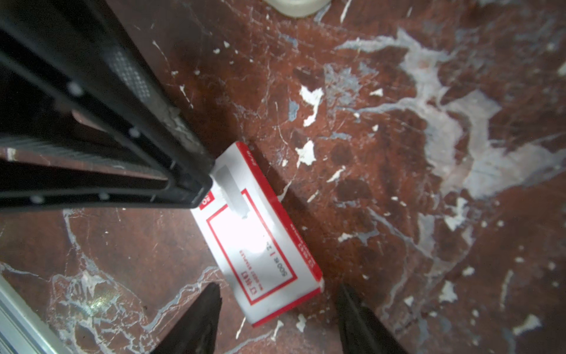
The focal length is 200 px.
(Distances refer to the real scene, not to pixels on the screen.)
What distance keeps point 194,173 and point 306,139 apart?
0.169ft

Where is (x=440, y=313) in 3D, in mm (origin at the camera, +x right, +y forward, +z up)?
(72, 86, -55)

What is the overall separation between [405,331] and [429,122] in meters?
0.087

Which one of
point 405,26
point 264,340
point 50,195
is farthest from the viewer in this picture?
point 264,340

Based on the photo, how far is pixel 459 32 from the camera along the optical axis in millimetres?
76

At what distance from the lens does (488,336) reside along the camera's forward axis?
0.082m

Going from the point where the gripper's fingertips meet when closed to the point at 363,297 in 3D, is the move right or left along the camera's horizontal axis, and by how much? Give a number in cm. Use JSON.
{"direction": "right", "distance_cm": 4.3}

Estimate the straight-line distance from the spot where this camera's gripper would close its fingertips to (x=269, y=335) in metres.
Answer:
0.033

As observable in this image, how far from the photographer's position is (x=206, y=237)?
98mm

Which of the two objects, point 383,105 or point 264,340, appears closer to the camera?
point 383,105

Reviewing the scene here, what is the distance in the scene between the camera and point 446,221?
0.083 meters

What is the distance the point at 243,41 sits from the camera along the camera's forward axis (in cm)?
9.8

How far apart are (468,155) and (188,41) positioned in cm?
13.9

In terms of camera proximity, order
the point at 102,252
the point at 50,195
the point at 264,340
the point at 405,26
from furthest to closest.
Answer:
the point at 102,252 → the point at 264,340 → the point at 405,26 → the point at 50,195

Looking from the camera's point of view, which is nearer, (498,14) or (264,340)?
(498,14)

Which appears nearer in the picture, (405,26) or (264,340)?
(405,26)

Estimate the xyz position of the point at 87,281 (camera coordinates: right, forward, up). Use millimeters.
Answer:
(-136, 144, -70)

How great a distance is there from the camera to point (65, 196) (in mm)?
63

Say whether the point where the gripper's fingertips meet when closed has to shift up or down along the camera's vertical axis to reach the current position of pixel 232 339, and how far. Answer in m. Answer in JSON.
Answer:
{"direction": "down", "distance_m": 0.037}

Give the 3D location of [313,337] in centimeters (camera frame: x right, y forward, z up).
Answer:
(1.9, 10.3, -7.7)

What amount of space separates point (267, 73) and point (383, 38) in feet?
0.168

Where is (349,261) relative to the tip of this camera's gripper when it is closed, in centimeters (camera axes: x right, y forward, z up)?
(3.6, 0.0, 1.4)

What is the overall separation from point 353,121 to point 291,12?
0.053 m

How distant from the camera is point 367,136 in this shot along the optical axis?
87 mm

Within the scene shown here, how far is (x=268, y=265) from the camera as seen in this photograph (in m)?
0.088

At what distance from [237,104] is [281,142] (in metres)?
0.030

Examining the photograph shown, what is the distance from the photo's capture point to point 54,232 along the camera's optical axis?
150 mm
